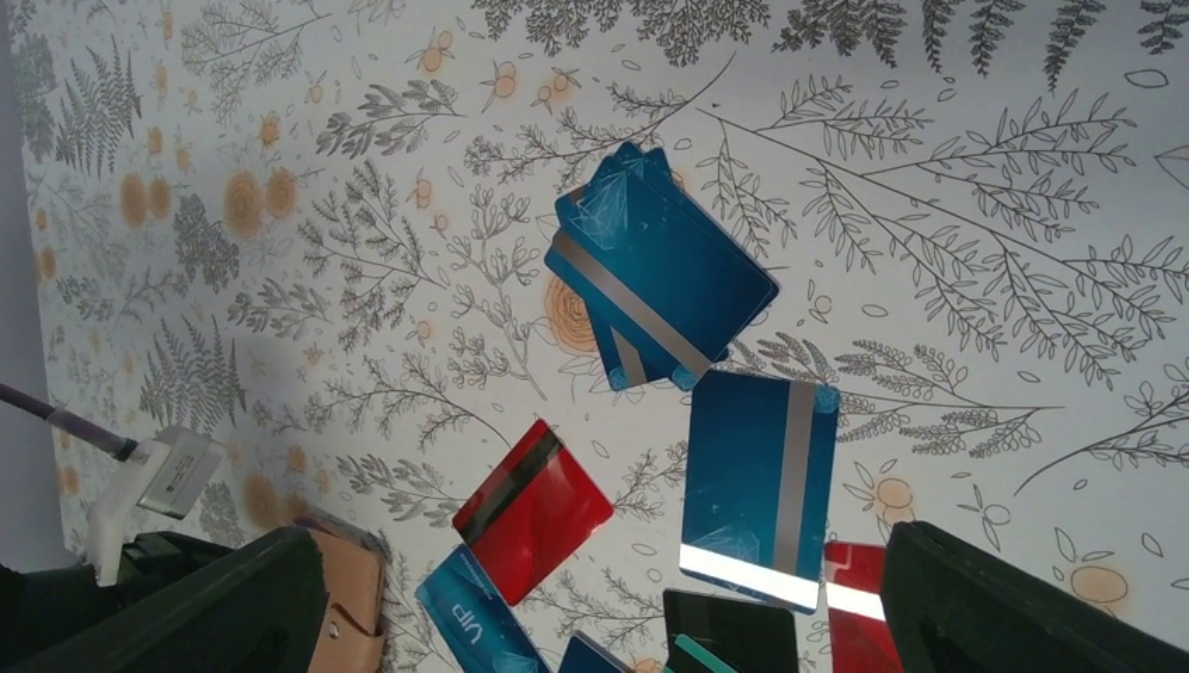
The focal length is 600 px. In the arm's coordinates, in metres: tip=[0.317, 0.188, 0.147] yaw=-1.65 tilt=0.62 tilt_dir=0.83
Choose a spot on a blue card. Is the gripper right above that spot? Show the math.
Blue card: at (762, 419)
Where the gripper would land: (807, 410)
Error right in the picture ≈ -0.017 m
Error up in the picture ≈ -0.005 m
Picture right, in the arm's axes = (cos(yaw), sin(yaw)) = (cos(-1.65), sin(-1.65)) = (-0.079, -0.997)
Picture up, in the arm's axes = (-sin(yaw), cos(yaw)) = (0.997, -0.079)
Move = error right · picture right + error up · picture up = -0.017 · (-0.079, -0.997) + (-0.005) · (0.997, -0.079) = (-0.004, 0.017) m
New position = tip + move = (0.317, 0.188) + (-0.004, 0.017) = (0.313, 0.205) m
Length of the move = √((-0.004)² + 0.017²) = 0.017 m
Lined up (within 0.02 m)? 0.017 < 0.02, so yes
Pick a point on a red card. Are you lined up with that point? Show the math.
Red card: at (534, 511)
Where the gripper would land: (807, 410)
Error right in the picture ≈ -0.122 m
Error up in the picture ≈ -0.058 m
Picture right, in the arm's axes = (cos(yaw), sin(yaw)) = (cos(-1.65), sin(-1.65)) = (-0.079, -0.997)
Picture up, in the arm's axes = (-sin(yaw), cos(yaw)) = (0.997, -0.079)
Move = error right · picture right + error up · picture up = -0.122 · (-0.079, -0.997) + (-0.058) · (0.997, -0.079) = (-0.048, 0.126) m
New position = tip + move = (0.317, 0.188) + (-0.048, 0.126) = (0.269, 0.314) m
Length of the move = √((-0.048)² + 0.126²) = 0.135 m
Lined up (within 0.02 m)? 0.135 ≥ 0.02, so no
